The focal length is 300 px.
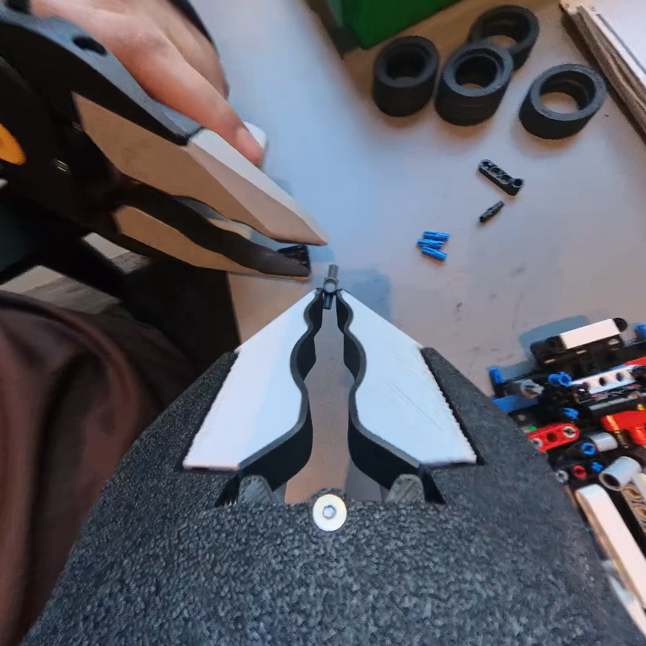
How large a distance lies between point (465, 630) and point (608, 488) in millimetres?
143

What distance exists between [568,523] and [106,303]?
1.109 meters

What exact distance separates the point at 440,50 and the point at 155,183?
0.766ft

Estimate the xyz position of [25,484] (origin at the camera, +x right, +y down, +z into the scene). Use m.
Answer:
(-0.161, 0.088, 0.165)

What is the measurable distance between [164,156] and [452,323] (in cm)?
16.7

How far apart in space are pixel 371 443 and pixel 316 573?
29 millimetres

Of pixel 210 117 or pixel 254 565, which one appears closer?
pixel 254 565

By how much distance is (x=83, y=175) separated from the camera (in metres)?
0.135

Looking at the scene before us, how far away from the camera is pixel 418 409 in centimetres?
7.5

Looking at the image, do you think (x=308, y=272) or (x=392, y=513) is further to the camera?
(x=308, y=272)

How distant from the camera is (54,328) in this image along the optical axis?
252 millimetres

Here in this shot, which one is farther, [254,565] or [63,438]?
[63,438]

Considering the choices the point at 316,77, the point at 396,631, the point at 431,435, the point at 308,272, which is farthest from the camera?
the point at 316,77

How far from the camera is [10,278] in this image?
31.4cm

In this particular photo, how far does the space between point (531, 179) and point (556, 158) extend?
2.1cm

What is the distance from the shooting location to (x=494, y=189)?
0.190 metres

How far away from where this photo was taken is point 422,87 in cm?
19.3

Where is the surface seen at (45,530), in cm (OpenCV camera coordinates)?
(-15.1, 11.3, 16.5)

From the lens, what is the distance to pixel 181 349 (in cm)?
30.9

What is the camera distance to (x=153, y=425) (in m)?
0.072

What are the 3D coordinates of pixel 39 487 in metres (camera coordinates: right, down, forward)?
(-0.160, 0.093, 0.172)

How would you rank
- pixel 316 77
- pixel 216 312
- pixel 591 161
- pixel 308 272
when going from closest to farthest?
pixel 308 272, pixel 591 161, pixel 316 77, pixel 216 312

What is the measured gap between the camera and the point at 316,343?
0.640 feet
